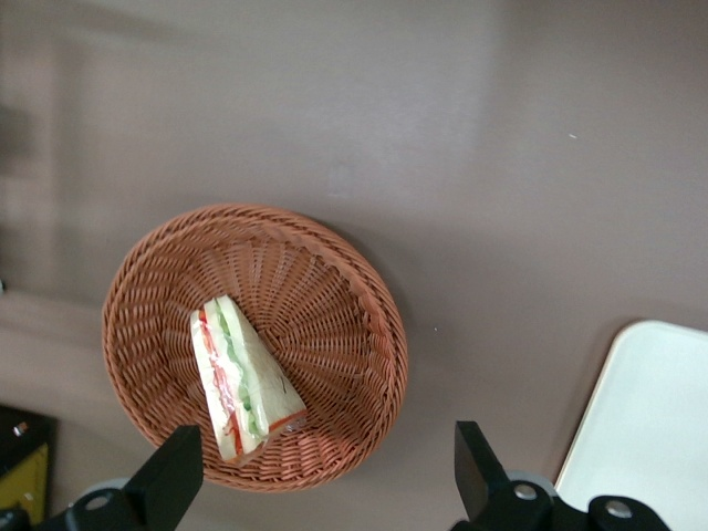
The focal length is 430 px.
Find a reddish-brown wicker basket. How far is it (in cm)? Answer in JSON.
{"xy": [332, 288], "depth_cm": 42.6}
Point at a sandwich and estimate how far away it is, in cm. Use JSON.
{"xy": [238, 375], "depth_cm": 37.4}
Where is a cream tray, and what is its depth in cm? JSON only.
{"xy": [652, 420], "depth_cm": 44.4}
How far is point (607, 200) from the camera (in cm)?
40.3
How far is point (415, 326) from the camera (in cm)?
44.4
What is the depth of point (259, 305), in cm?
43.3
